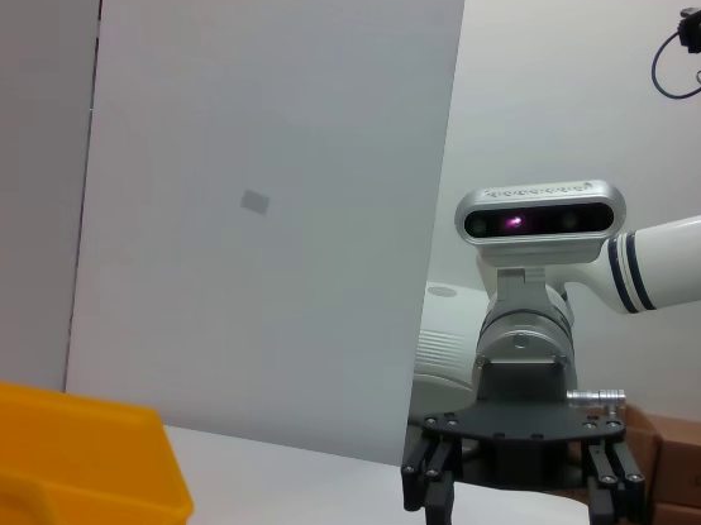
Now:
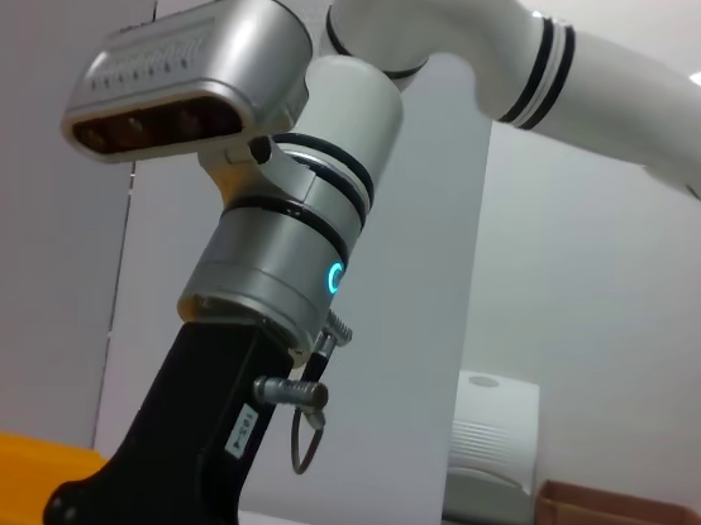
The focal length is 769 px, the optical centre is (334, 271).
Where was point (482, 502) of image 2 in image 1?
[440, 406]
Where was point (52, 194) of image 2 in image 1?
[10, 127]
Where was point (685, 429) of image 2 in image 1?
[632, 332]
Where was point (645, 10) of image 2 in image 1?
out of view
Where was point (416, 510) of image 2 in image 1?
[382, 428]
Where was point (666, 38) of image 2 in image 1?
out of view
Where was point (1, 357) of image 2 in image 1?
out of view
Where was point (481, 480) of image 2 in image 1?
[439, 385]
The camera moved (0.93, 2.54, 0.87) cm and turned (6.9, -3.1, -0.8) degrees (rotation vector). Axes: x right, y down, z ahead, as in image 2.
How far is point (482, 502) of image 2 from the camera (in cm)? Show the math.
Same point in image 1: (440, 406)
Lens distortion: small
Corrected for the turn = (440, 406) rotated by (-6.9, 3.1, 0.8) degrees = (484, 508)
Shift in y = 508 - 502 = 6 px, too small to triangulate
Depth by eye ≈ 277.3 cm
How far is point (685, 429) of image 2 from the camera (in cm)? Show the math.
Same point in image 1: (632, 332)
Lens distortion: small
Corrected for the turn = (632, 332) rotated by (-6.9, 3.1, 0.8) degrees = (685, 434)
Shift in y = 434 - 429 = 5 px, too small to triangulate
Depth by eye ≈ 295.9 cm
